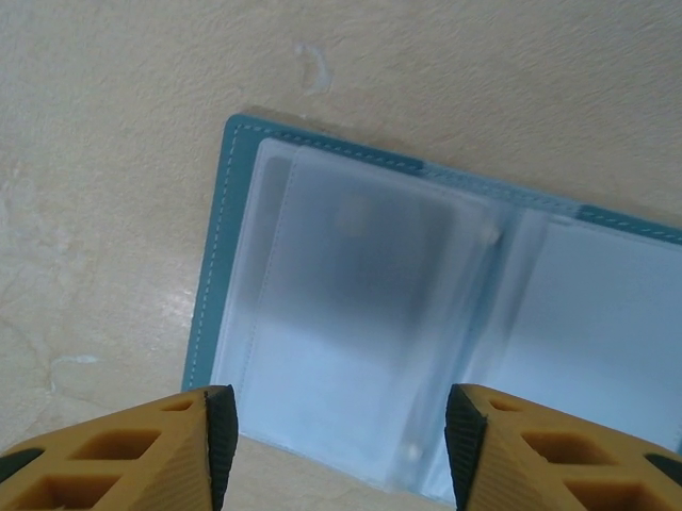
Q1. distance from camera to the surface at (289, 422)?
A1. Estimated at 14 cm.

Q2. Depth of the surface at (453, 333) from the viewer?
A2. Looks like 12 cm.

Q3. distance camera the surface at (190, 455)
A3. Around 7 cm.

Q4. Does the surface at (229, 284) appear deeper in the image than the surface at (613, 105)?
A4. yes

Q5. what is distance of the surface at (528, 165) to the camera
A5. About 12 cm from the camera.

